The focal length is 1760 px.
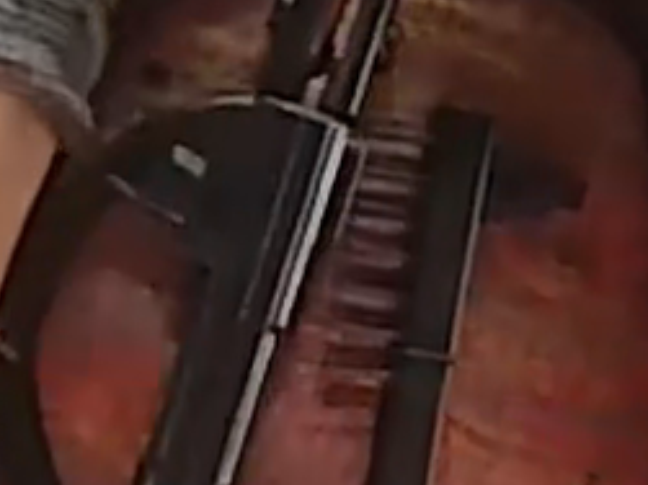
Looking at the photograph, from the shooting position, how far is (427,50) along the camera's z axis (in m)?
0.454

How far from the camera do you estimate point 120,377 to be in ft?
1.513

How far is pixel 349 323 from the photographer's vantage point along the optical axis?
0.462 meters

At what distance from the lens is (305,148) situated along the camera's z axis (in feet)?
1.412

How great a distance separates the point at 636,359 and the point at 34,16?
7.79 inches

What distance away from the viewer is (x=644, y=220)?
1.511 ft

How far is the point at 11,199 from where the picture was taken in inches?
14.25

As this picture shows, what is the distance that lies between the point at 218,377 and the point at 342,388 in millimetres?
46

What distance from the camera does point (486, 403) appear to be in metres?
0.466

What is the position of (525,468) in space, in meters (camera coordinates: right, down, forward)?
(0.054, 0.060, 0.467)

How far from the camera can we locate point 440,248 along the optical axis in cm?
44.3

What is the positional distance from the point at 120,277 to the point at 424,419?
8.8 centimetres

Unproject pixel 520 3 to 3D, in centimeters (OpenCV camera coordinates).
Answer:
(5.1, -6.2, 46.0)

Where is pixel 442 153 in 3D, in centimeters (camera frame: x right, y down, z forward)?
(3.0, -2.2, 44.5)

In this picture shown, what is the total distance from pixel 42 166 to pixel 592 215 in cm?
16.0

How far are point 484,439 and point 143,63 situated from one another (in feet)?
0.437

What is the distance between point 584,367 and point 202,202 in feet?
0.370

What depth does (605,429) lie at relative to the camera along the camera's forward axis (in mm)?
467
